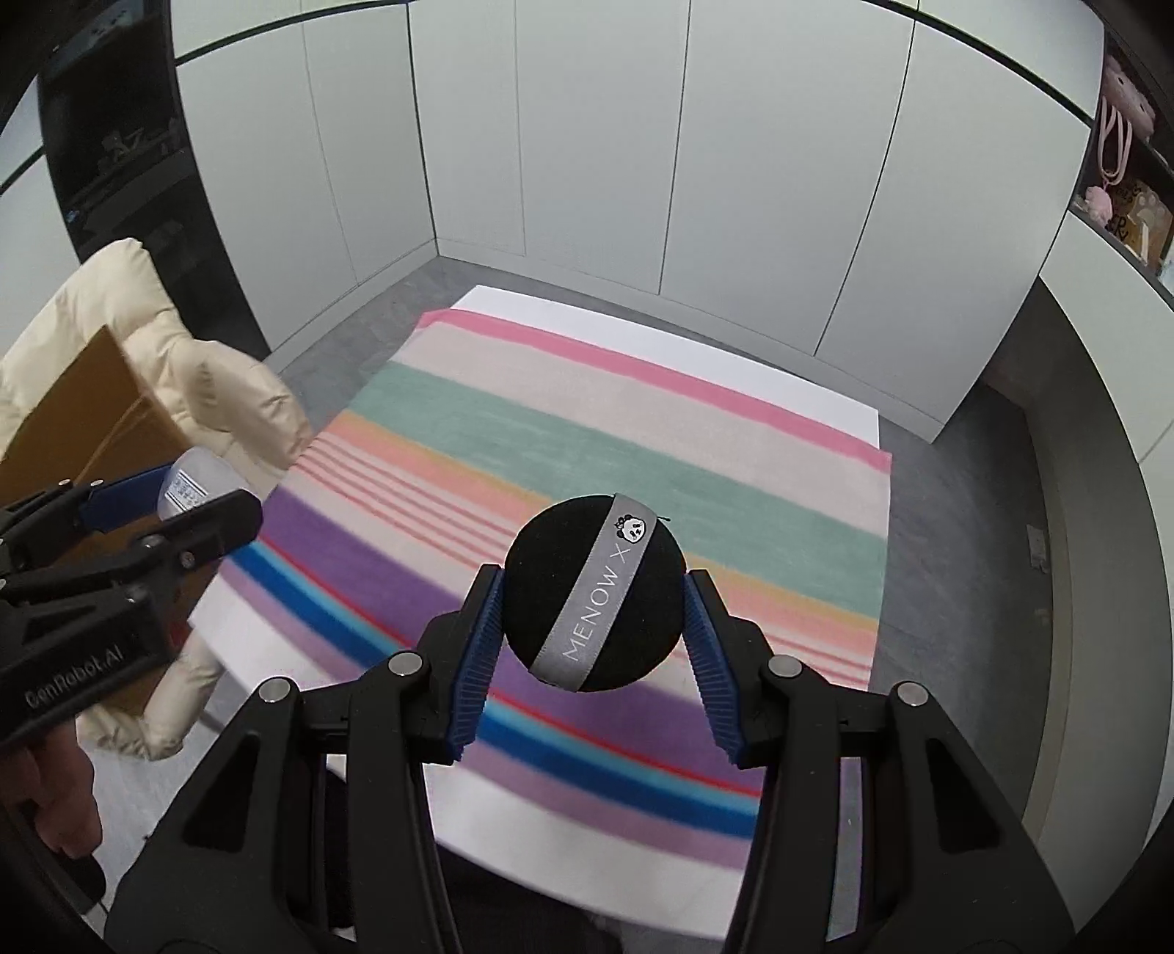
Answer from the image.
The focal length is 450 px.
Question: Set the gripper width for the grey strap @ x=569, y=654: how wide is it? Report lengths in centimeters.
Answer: 1.2

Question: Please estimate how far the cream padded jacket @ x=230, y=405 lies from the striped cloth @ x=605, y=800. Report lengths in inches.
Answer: 21.0

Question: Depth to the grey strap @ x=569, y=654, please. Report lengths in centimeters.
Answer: 9.8

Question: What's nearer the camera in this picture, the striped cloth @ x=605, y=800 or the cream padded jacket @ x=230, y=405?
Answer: striped cloth

